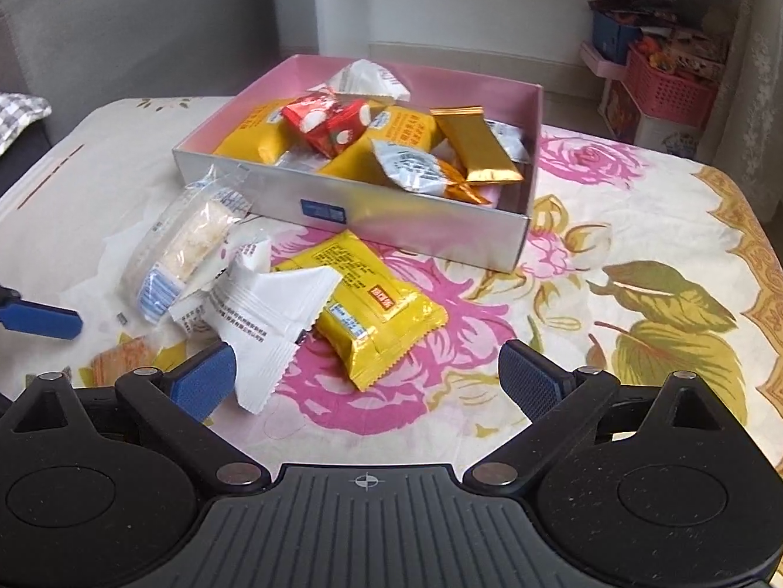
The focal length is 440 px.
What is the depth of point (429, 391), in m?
0.207
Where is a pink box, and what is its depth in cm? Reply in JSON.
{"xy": [454, 230], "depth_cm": 25.3}
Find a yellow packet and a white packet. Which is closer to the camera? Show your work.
Yellow packet: at (375, 315), depth ≈ 21.7 cm
White packet: at (258, 312), depth ≈ 19.6 cm
Depths: 19.6 < 21.7
Closer: white packet
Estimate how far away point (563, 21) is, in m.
1.013
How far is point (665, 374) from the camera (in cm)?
20.0
